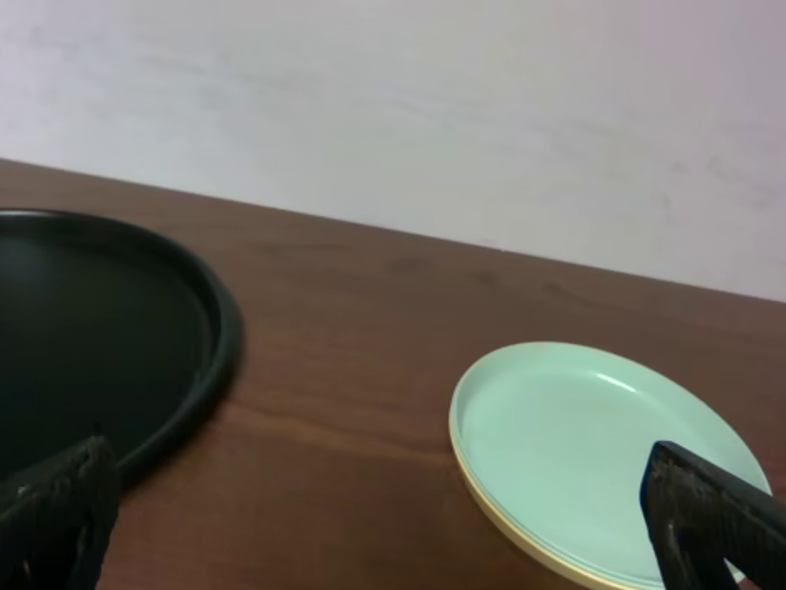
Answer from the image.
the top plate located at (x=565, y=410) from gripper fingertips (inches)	12
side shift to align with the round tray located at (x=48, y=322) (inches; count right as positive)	-9
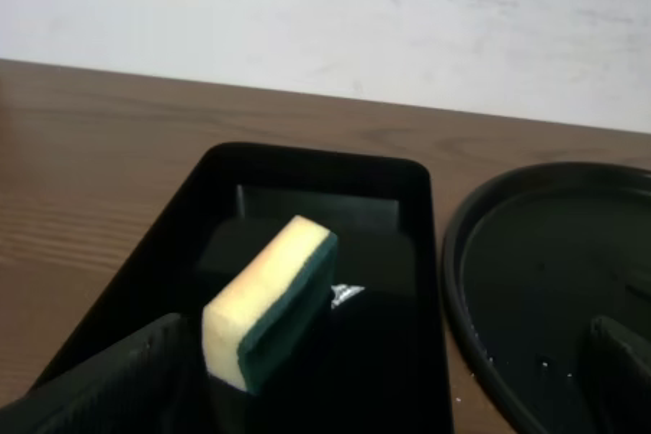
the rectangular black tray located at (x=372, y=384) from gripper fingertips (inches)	8
